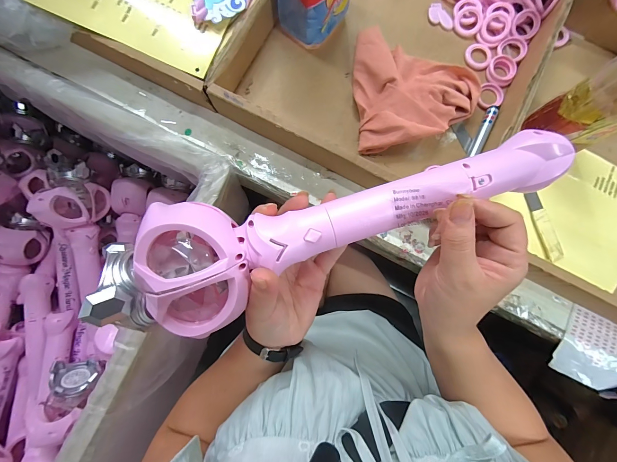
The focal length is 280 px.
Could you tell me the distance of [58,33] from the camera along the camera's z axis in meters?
0.331

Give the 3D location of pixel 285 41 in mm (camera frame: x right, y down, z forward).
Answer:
(-32, -265, 394)

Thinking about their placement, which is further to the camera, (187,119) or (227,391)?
(187,119)

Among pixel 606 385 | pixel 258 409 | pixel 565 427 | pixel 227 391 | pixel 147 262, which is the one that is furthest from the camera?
pixel 565 427

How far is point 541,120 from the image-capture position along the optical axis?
1.149 feet

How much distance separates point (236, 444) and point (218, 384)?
0.080 meters

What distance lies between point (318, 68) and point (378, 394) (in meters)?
0.414

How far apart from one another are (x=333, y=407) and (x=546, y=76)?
1.681 feet

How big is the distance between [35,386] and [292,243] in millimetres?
605

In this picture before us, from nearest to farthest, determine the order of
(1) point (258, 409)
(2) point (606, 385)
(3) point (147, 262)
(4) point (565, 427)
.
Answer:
(3) point (147, 262) < (1) point (258, 409) < (2) point (606, 385) < (4) point (565, 427)

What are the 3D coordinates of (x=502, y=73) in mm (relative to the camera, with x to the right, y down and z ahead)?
(269, -219, 392)

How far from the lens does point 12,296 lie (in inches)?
20.88

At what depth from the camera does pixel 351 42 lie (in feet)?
1.293

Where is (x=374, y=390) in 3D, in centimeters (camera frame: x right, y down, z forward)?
(7.1, 17.3, 30.4)

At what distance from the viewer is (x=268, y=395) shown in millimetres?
247

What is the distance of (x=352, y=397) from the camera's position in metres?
0.252

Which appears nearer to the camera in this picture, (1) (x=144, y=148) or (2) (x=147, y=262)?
(2) (x=147, y=262)

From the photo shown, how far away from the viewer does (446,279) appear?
203mm

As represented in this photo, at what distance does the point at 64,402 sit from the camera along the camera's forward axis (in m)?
0.444

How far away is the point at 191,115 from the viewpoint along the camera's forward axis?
0.378 metres

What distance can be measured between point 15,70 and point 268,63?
1.012 ft

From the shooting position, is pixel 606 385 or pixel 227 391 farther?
pixel 606 385

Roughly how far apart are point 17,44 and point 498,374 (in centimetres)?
63.3
